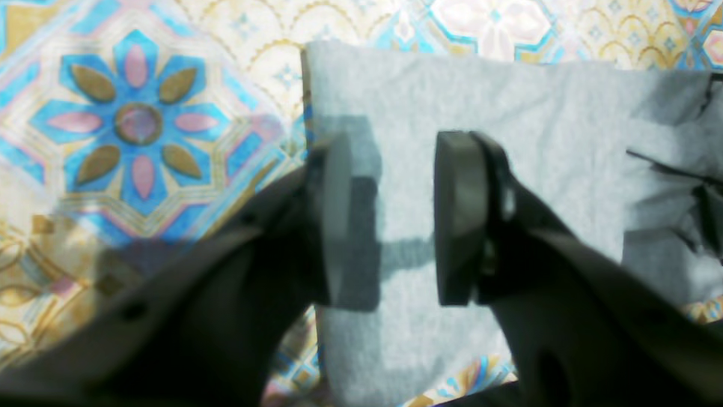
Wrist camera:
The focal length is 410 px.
(1) How far away does the spot at pixel <391, 405> sit from the point where this was shot? Give it in mm. Answer in JSON.
Solution: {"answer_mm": 212}
(2) How far is the spot at pixel <676, 228> from where the picture was taken? Give it in mm. Answer in JSON.
Solution: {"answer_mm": 279}
(3) What's the distance to the spot at pixel <575, 106> from the camera position? Give it in mm. Answer in JSON.
Solution: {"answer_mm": 247}
(4) Where along the depth axis is the spot at pixel <117, 294>, counting from the camera? Give it in mm. Answer in JSON.
Solution: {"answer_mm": 180}
(5) Can you measure the spot at pixel <208, 127> to the spot at pixel <575, 106>? Give it in mm. Answer in JSON.
Solution: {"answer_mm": 217}
(6) Given 320 millimeters, is the spot at pixel <208, 127> nearer the camera than that? Answer in JSON.
Solution: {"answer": true}
